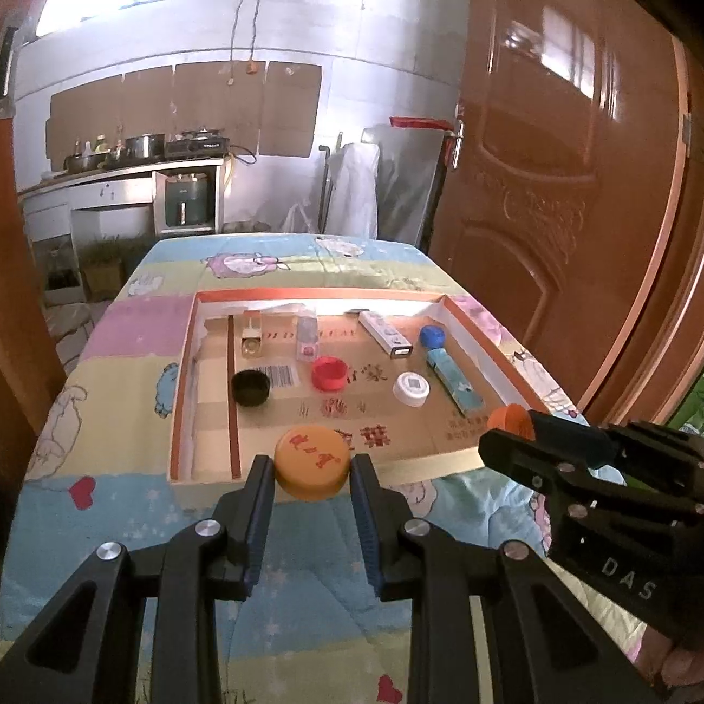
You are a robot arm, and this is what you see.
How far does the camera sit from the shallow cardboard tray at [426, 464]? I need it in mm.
About 199 mm
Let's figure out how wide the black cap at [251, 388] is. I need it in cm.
About 3 cm
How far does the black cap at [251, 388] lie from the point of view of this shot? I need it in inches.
About 10 in
